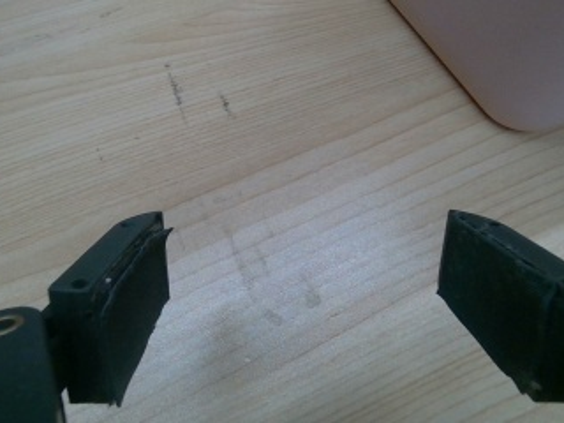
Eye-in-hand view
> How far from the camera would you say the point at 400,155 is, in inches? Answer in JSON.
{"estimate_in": 6.8}
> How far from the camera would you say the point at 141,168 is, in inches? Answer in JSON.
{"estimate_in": 6.8}
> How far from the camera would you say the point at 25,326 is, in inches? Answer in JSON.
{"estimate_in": 2.4}
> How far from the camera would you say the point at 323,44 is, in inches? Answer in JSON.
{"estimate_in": 8.0}
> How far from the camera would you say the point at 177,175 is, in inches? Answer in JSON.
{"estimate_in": 6.7}
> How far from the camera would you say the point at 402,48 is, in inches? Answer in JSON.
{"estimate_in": 7.9}
